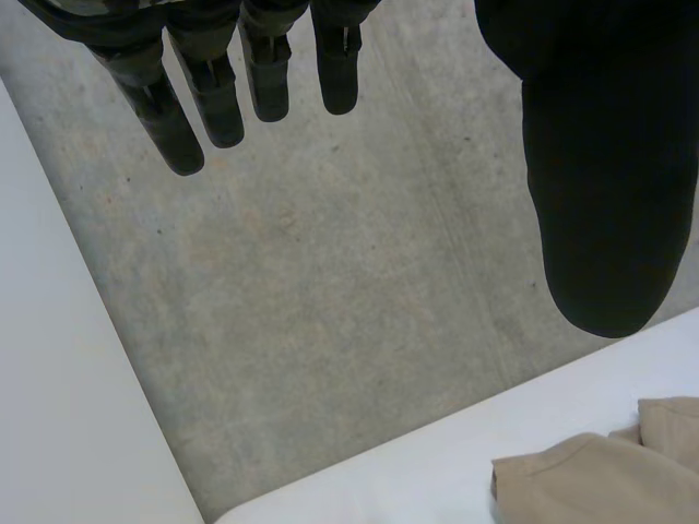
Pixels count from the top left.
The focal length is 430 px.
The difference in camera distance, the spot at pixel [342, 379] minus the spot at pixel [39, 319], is 7.7 inches.
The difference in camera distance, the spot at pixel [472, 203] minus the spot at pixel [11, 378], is 10.8 inches.
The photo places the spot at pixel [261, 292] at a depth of 27.3 inches.
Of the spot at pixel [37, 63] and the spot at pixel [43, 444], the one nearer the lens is the spot at pixel [43, 444].
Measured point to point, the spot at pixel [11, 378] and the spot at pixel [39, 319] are 3.8 inches apart.
